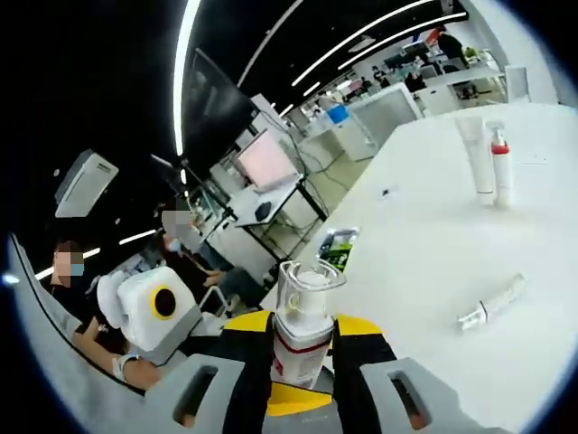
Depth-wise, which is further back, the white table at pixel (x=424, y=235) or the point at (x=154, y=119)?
The point at (x=154, y=119)

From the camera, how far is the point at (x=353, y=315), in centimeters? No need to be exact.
Approximately 31 centimeters

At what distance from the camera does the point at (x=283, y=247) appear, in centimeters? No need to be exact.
Approximately 232 centimeters

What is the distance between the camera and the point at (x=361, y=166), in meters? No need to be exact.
Approximately 2.79 meters

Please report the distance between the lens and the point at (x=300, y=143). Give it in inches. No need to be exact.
Approximately 145 inches

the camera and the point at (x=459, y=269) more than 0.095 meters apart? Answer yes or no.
Yes

